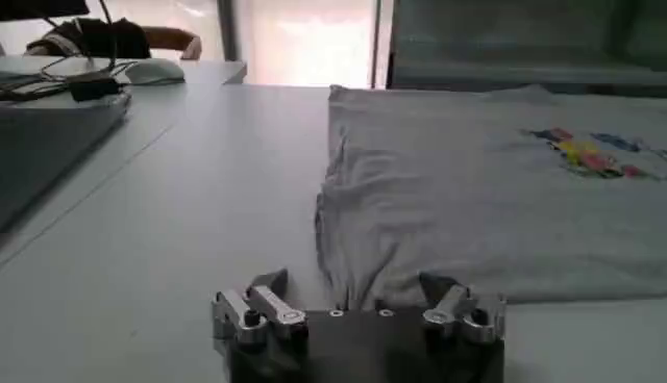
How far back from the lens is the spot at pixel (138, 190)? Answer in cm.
31.4 cm.
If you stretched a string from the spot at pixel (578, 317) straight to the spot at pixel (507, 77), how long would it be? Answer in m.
1.060 m.
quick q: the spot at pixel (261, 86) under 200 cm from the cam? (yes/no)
Yes.
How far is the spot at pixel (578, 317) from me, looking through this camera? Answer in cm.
20.5 cm.
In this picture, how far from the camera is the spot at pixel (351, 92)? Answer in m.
0.597 m.
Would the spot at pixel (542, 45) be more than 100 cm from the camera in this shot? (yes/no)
Yes.
